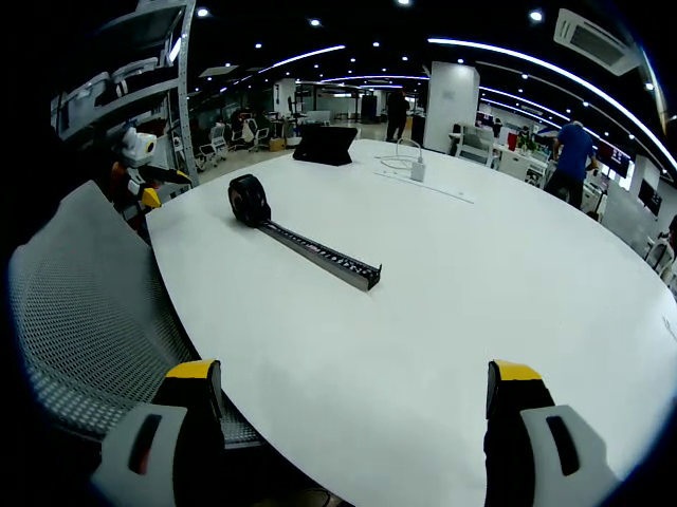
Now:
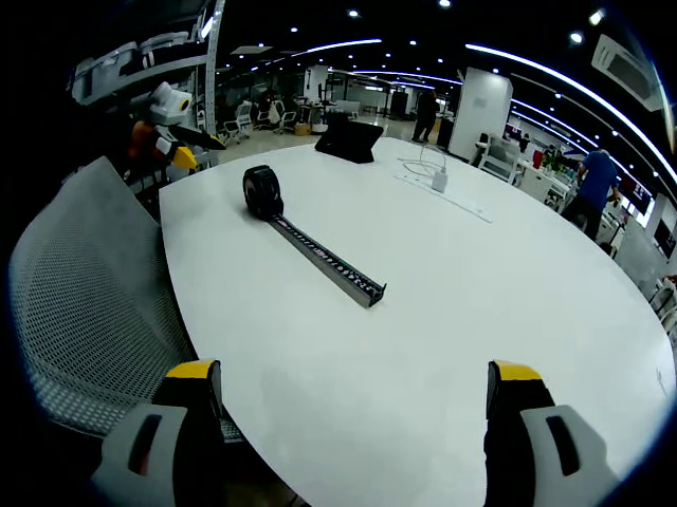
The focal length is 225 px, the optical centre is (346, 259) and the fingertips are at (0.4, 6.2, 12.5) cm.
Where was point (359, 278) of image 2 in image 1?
[354, 264]
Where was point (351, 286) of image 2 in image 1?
[347, 273]
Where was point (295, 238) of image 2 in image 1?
[286, 238]
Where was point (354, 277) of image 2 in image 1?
[349, 264]
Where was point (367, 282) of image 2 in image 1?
[363, 267]
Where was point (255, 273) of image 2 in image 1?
[251, 274]
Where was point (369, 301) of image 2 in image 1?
[367, 284]
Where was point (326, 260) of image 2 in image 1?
[319, 253]
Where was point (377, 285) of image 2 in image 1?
[372, 268]
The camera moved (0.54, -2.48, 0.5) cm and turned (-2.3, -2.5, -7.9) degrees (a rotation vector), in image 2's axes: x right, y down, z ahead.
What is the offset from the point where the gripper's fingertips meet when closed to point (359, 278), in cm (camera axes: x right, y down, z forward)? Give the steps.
In image 1: (354, 264)
Lens distortion: small
Without the rotation = (354, 264) rotated by (2.3, 2.5, 7.9) degrees = (364, 257)
Parallax in y = 257 − 278 = -21 px
Pixels from centre = 257 − 259 = -2 px
Depth = (focal length × move down − pixels from centre × move ahead) ÷ parallax = (225 × (-2.48) − (-2) × 0.5) ÷ (-21) = (-558 − (-1)) ÷ (-21) = -557 ÷ (-21) = 26.5 cm
Right of the camera = (x − centre x) × depth ÷ focal length = (359 − 346) × 26.5 ÷ 225 = 1.5 cm
Down from the camera = (y − centre y) × depth ÷ focal length = (278 − 259) × 26.5 ÷ 225 = 2.2 cm
Offset = (right, down, depth) − fingertips = (1.5, 2.2, 26.5) − (0.4, 6.2, 12.5) = (1.1, -4.0, 14.0) cm
Between the fingers? no
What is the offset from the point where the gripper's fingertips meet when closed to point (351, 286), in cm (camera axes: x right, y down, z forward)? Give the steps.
In image 1: (347, 273)
Lens distortion: small
Without the rotation = (347, 273) rotated by (2.3, 2.5, 7.9) degrees = (355, 265)
Parallax in y = 265 − 286 = -21 px
Pixels from centre = 265 − 259 = 6 px
Depth = (focal length × move down − pixels from centre × move ahead) ÷ parallax = (225 × (-2.48) − 6 × 0.5) ÷ (-21) = (-558 − 3) ÷ (-21) = -561 ÷ (-21) = 26.7 cm
Right of the camera = (x − centre x) × depth ÷ focal length = (351 − 346) × 26.7 ÷ 225 = 0.6 cm
Down from the camera = (y − centre y) × depth ÷ focal length = (286 − 259) × 26.7 ÷ 225 = 3.2 cm
Offset = (right, down, depth) − fingertips = (0.6, 3.2, 26.7) − (0.4, 6.2, 12.5) = (0.2, -3.0, 14.2) cm
Between the fingers? no
